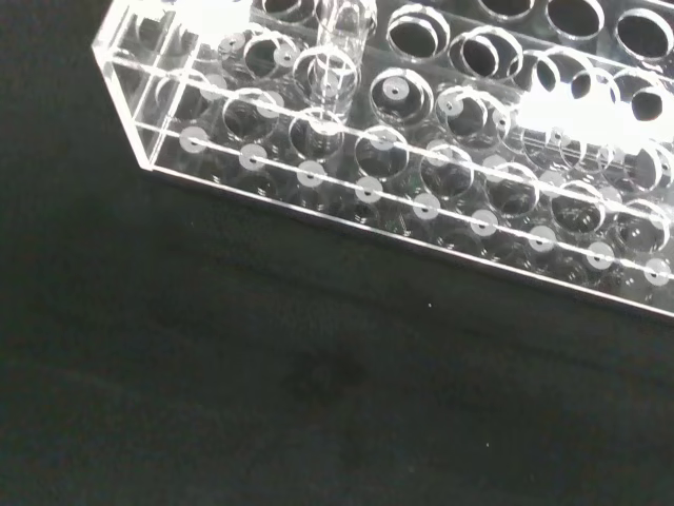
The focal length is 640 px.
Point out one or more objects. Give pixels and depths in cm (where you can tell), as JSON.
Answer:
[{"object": "rack", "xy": [422, 200], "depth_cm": 22.4}, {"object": "clear test tube", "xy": [343, 38]}]

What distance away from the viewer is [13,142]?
0.823 ft

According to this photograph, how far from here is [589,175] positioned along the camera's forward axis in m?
0.224

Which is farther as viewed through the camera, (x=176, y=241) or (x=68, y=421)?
(x=176, y=241)

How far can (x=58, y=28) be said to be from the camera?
269mm

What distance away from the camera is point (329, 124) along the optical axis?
21.9 cm

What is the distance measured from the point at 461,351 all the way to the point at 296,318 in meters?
0.064

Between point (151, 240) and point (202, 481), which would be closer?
point (202, 481)

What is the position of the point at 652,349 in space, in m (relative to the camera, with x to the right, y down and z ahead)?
(0.122, 0.037, 0.254)

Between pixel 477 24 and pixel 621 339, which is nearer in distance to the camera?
pixel 477 24

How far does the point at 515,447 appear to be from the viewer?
0.236 metres

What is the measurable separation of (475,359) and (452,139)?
84mm

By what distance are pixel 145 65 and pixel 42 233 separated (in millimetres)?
83

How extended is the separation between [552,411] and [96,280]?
0.575 ft

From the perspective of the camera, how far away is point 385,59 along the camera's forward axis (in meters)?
0.214

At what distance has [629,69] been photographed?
0.691 ft

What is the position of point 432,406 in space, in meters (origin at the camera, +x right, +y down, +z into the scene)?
(0.034, 0.056, 0.237)

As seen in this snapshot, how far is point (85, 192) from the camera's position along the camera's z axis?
0.248 meters
